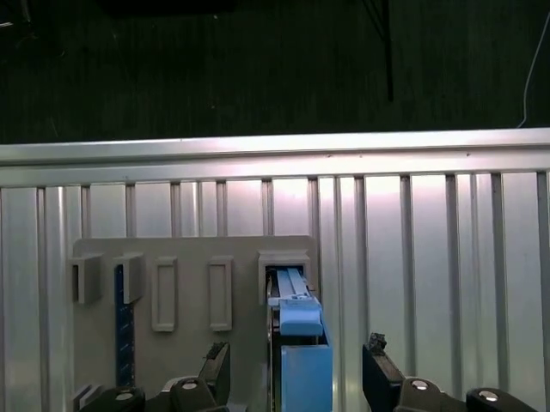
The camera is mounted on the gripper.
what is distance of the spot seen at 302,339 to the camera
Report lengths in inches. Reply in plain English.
The distance between the lens and the spot seen at 302,339 is 5.4 inches.
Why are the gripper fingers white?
They aren't white; the gripper fingers are black.
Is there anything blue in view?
Yes, there is.
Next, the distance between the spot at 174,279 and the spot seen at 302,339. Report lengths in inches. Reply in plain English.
The straight-line distance between the spot at 174,279 and the spot seen at 302,339 is 6.6 inches.
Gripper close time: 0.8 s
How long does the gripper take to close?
0.8 s
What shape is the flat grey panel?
Rectangular with rounded corners
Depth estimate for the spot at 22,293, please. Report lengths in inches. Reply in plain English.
The estimated depth of the spot at 22,293 from the camera is 11.5 inches.
